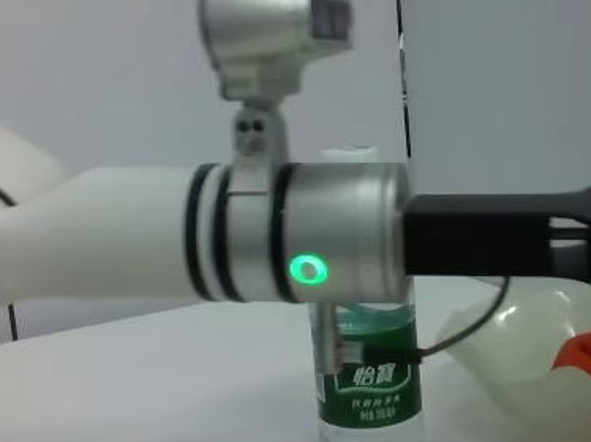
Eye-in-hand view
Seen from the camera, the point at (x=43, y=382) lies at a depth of 73 centimeters.
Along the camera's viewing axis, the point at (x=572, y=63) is 75 centimeters out.
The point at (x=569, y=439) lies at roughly 52 centimeters from the camera.
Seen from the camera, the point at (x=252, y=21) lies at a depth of 37 centimeters.
